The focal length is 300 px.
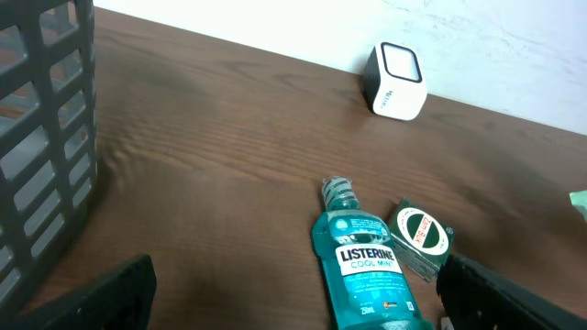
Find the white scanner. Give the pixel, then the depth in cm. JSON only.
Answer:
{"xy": [394, 80], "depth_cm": 47.1}

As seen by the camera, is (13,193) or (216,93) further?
(216,93)

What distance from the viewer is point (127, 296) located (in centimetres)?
8.3

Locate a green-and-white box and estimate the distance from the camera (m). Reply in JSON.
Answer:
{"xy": [421, 236], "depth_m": 0.294}

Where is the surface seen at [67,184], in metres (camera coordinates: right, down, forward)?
(-0.140, 0.012, 0.181)

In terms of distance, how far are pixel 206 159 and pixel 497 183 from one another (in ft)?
1.418

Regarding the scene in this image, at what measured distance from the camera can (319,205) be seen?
31.9cm

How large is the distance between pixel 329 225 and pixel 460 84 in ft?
1.799

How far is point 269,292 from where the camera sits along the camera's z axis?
23.5 centimetres

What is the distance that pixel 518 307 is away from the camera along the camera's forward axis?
0.062m

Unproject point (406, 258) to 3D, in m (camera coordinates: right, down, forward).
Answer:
(0.107, 0.089, 0.287)

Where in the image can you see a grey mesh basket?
[41,137]

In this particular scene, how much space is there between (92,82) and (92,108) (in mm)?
18

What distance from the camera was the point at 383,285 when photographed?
0.226m

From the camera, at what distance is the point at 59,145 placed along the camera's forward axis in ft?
0.515

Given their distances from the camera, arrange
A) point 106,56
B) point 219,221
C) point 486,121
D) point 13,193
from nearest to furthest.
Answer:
1. point 13,193
2. point 219,221
3. point 106,56
4. point 486,121

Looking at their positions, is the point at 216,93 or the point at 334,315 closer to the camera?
the point at 334,315

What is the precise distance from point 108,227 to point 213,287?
0.318 ft

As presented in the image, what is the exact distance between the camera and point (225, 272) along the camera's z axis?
0.236 metres

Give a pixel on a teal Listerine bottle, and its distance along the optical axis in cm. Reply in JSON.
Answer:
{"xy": [364, 266], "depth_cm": 23.7}

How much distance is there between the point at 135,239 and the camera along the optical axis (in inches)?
9.24
